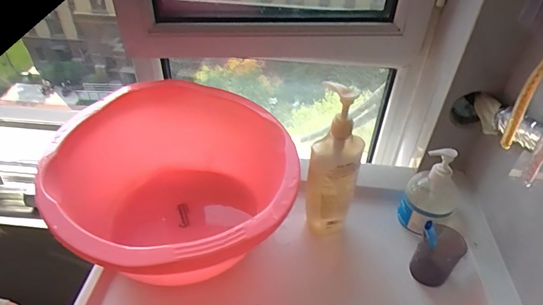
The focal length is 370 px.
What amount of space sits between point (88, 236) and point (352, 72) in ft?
2.02

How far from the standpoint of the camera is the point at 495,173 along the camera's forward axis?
25.62 inches

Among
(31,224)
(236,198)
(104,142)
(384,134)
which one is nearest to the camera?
(104,142)

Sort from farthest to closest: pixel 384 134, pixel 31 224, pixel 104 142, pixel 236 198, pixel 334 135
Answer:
pixel 31 224 → pixel 384 134 → pixel 236 198 → pixel 104 142 → pixel 334 135

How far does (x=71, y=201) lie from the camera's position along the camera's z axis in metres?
0.65

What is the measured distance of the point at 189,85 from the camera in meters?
0.67

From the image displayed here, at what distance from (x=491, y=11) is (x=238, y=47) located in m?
0.42

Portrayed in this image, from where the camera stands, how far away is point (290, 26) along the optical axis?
70.6 cm

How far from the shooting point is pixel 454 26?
67.2cm

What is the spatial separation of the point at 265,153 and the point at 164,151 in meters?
0.19

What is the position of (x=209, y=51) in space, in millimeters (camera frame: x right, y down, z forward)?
(-121, -196, 725)

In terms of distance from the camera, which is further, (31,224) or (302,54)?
(31,224)

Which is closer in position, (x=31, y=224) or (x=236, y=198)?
(x=236, y=198)

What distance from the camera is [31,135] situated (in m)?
1.46

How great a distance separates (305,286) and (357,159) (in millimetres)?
242

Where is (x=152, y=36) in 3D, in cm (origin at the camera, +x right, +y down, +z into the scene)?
(-21.8, -21.1, 67.9)

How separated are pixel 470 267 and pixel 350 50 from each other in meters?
0.45

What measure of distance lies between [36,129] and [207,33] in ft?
3.83

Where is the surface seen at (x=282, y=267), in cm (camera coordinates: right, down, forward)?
(1.9, 20.2, 65.5)

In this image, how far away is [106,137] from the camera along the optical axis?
2.119 feet

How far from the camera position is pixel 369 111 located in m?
1.24

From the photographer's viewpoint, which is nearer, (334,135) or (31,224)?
(334,135)

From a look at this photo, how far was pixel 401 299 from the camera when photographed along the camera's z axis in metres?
0.60
